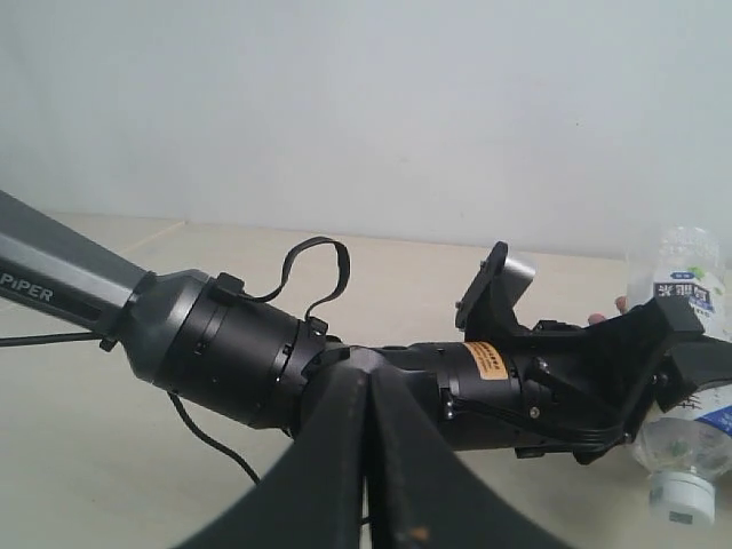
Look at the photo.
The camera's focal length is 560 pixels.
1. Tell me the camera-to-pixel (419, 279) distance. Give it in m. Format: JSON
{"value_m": 0.729}
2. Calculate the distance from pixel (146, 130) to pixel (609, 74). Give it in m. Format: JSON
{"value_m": 0.788}
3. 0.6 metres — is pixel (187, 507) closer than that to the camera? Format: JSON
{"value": true}
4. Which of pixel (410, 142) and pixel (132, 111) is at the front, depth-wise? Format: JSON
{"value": "pixel (410, 142)"}
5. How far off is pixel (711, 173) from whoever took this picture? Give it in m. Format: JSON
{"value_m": 0.609}
